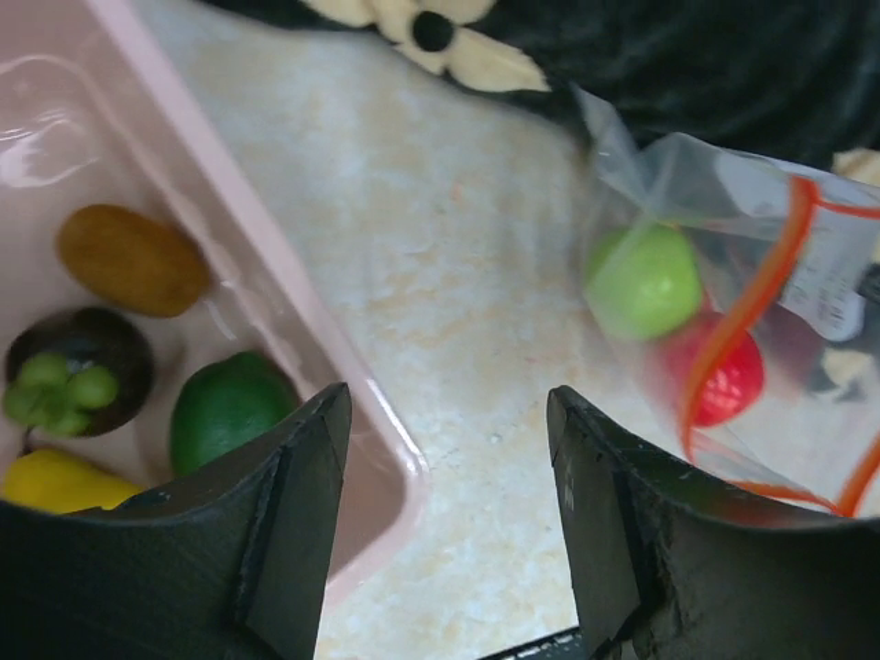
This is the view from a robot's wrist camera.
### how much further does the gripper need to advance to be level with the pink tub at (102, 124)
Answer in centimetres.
20.2

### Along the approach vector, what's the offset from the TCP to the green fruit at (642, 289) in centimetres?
15.5

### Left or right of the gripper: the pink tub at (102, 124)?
left

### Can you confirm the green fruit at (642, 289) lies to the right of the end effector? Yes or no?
Yes

